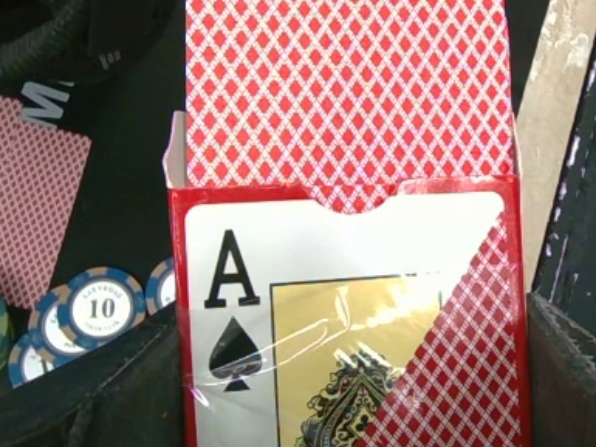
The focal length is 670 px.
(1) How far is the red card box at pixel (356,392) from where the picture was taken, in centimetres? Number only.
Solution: 11.9
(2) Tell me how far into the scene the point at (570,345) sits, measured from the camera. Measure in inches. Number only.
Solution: 4.0
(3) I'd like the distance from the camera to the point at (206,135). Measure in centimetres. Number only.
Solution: 12.0
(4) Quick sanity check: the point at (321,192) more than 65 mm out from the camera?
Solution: Yes
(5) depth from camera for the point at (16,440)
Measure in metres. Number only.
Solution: 0.071
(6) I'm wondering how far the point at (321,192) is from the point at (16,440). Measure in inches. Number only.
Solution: 2.5
